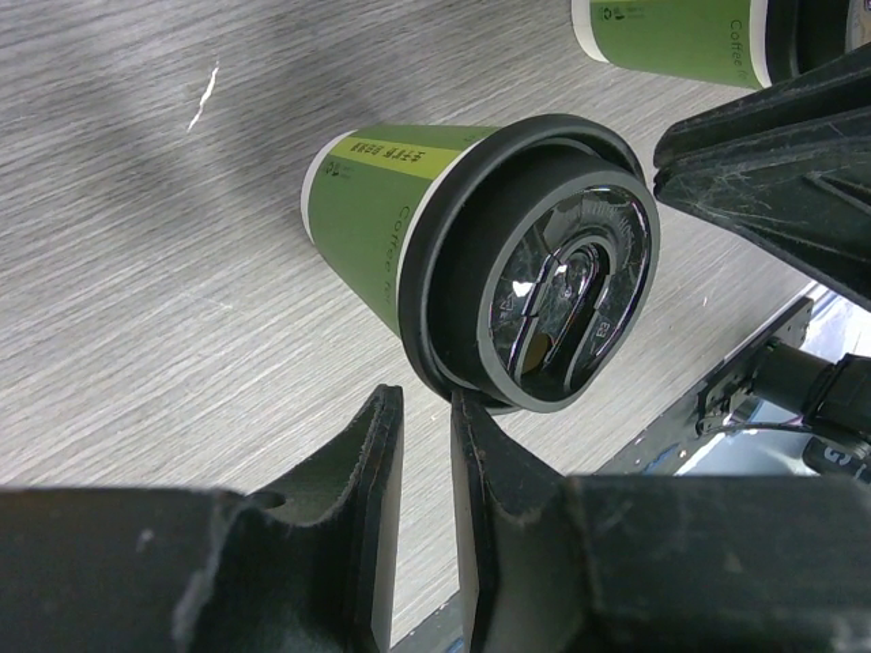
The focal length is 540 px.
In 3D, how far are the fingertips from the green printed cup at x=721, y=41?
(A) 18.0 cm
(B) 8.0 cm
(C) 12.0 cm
(A)

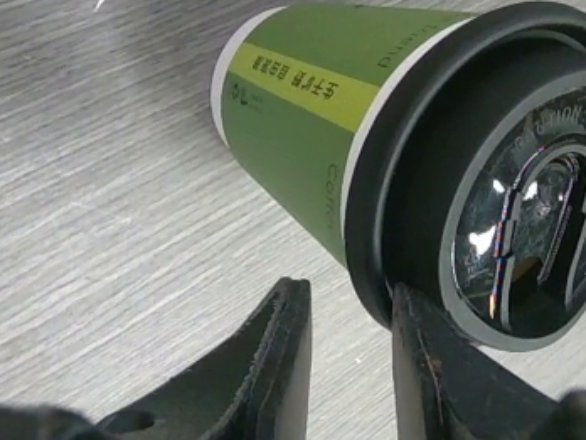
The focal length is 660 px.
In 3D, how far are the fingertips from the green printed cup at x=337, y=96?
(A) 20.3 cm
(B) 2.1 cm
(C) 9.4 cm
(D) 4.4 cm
(D)

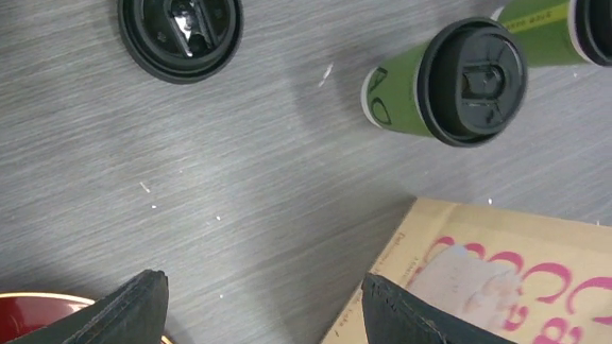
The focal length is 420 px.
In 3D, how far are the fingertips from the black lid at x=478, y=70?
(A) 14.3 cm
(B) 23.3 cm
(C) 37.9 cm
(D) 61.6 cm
(B)

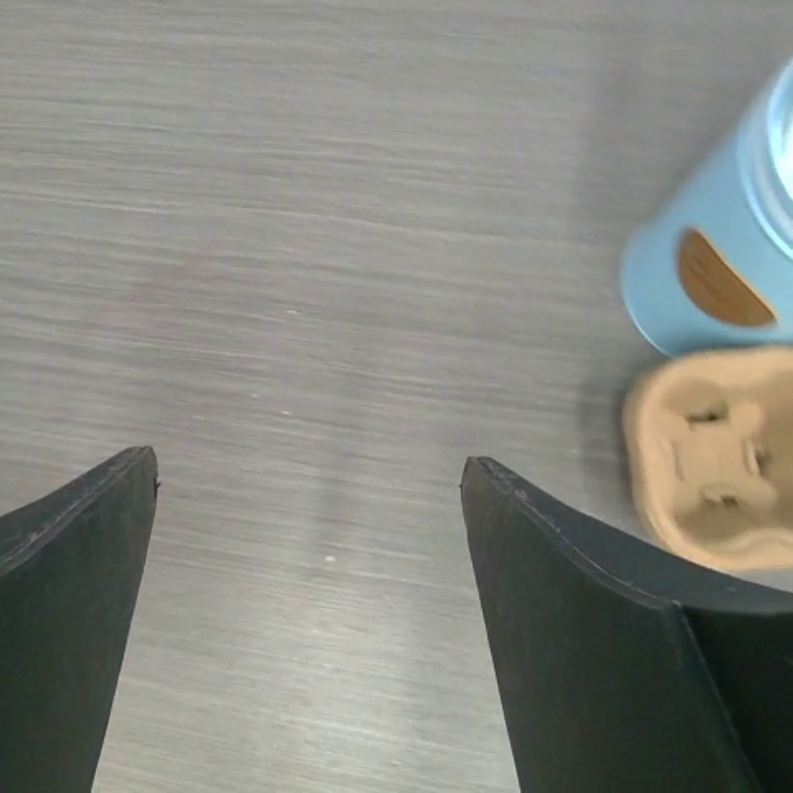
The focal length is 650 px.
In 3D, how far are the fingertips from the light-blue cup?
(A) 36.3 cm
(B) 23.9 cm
(B)

